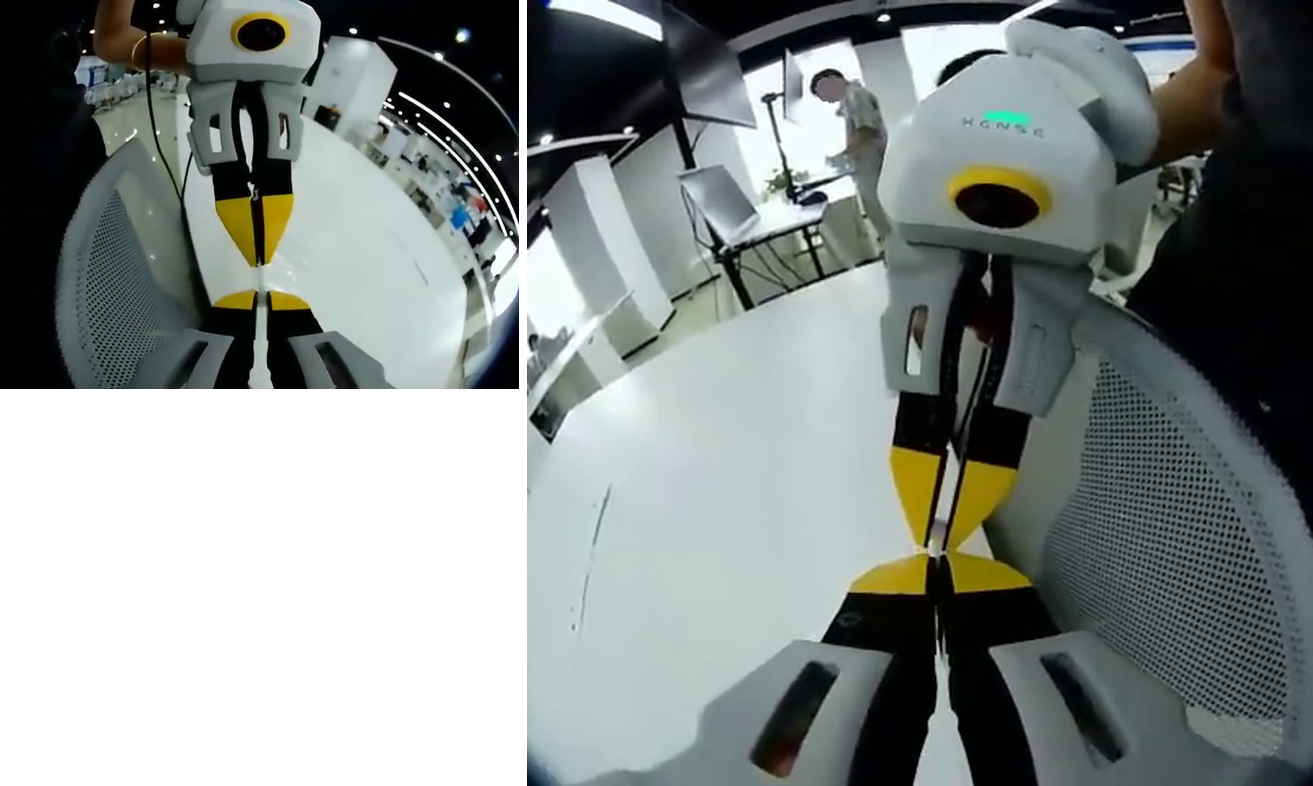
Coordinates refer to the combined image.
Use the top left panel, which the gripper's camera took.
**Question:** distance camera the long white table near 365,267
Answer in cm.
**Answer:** around 31.7 cm

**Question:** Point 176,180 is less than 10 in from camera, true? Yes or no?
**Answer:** no

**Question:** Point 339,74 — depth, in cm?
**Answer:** around 175.5 cm

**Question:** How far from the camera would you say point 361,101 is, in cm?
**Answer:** around 183.9 cm

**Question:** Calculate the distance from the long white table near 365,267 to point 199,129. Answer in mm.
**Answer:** around 396 mm

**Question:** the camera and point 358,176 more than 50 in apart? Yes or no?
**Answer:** no

